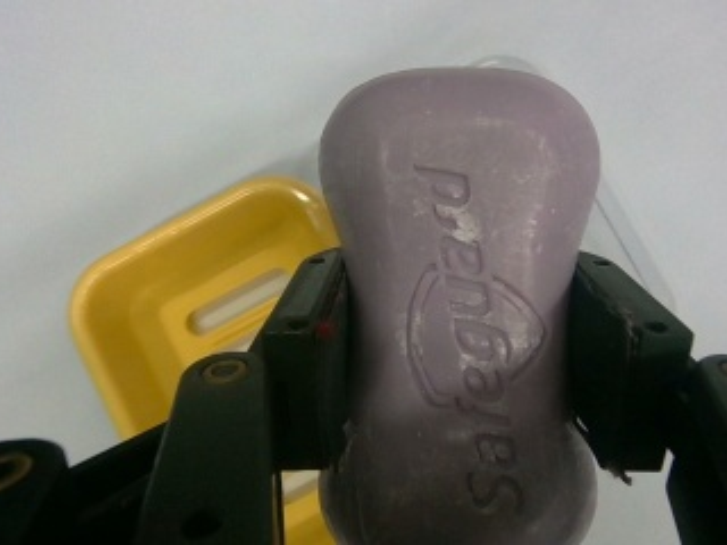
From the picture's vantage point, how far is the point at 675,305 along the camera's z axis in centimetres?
18.4

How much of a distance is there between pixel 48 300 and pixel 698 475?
22.8 cm

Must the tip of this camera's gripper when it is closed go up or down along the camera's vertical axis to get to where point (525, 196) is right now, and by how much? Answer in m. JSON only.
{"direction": "up", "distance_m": 0.020}

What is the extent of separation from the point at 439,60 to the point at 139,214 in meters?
0.139

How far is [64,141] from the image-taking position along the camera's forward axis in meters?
0.216

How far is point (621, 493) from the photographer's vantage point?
0.594 feet

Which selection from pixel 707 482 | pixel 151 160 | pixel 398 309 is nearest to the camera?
pixel 707 482

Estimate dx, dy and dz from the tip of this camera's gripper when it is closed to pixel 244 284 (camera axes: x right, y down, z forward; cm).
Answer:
(-6.5, -0.3, 7.9)

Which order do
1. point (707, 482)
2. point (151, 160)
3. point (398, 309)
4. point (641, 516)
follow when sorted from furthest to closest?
point (151, 160)
point (641, 516)
point (398, 309)
point (707, 482)

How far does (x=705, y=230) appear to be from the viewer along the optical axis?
0.186m

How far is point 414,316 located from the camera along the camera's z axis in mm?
81

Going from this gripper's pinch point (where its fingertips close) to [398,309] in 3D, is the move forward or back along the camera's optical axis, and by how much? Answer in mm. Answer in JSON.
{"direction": "back", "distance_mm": 30}

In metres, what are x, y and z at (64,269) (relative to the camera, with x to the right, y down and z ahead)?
(-0.121, -0.001, 0.211)

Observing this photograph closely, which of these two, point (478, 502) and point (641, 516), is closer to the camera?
point (478, 502)

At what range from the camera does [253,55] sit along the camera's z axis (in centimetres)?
21.1

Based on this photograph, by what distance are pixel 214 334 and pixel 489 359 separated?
0.444ft

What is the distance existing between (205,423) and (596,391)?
5.9 centimetres

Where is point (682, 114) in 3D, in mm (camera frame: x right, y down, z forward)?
(131, -65, 191)

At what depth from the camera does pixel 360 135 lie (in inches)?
3.28

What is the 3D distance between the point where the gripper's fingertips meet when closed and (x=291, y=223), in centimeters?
8.4

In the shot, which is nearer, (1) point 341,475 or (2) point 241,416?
(2) point 241,416

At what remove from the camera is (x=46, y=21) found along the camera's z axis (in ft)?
0.727

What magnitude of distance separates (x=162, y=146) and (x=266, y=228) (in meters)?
0.067

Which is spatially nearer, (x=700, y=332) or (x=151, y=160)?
(x=700, y=332)

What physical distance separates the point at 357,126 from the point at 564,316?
4.9 centimetres

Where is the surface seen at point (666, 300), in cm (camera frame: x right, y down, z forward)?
(12.0, 1.1, 18.5)

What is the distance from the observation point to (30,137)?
8.57 inches
